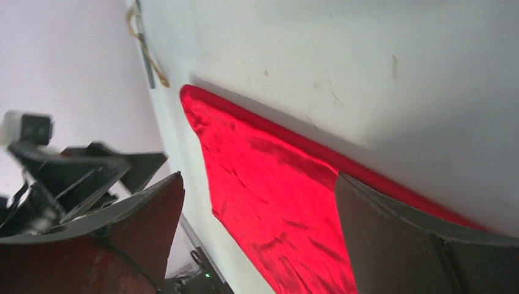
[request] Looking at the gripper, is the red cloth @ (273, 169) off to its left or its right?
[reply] For the red cloth @ (273, 169), it's right.
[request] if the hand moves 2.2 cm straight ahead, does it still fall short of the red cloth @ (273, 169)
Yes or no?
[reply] yes
